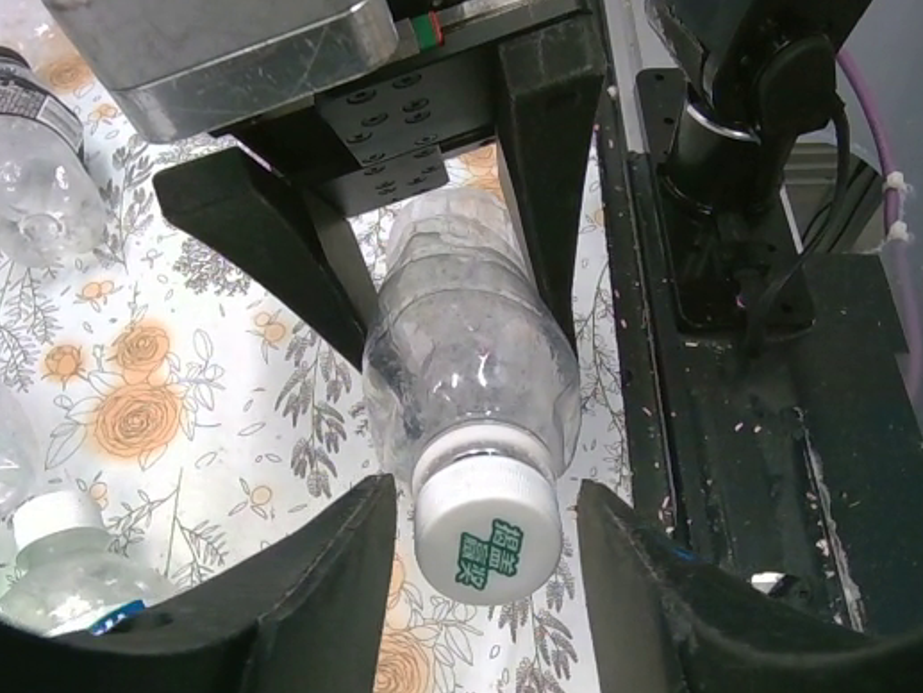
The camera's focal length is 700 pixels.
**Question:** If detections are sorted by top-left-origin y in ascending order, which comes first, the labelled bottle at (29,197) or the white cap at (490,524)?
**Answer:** the labelled bottle

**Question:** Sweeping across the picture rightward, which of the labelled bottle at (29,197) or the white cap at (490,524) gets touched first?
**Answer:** the labelled bottle

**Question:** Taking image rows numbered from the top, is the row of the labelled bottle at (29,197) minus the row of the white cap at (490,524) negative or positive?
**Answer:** negative

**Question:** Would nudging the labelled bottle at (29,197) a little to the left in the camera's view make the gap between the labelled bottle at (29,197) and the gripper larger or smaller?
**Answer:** larger

